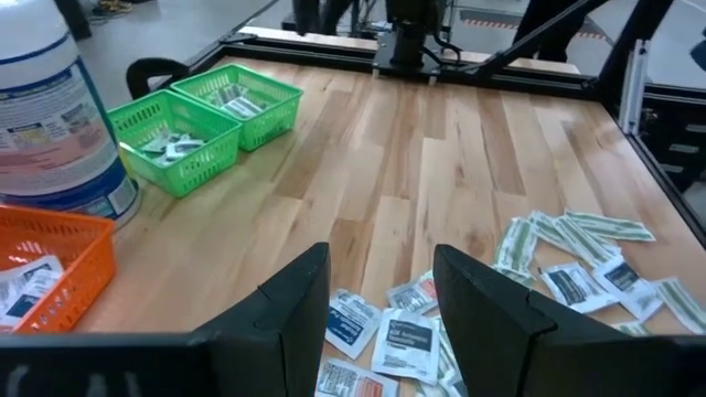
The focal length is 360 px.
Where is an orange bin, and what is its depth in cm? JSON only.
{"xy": [40, 233], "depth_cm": 32.2}
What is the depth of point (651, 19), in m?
0.561
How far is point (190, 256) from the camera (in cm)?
35.2
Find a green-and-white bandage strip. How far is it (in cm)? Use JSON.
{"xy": [591, 249], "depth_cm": 37.9}
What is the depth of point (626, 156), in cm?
52.7
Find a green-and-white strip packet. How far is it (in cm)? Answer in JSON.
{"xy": [621, 229], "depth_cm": 40.7}
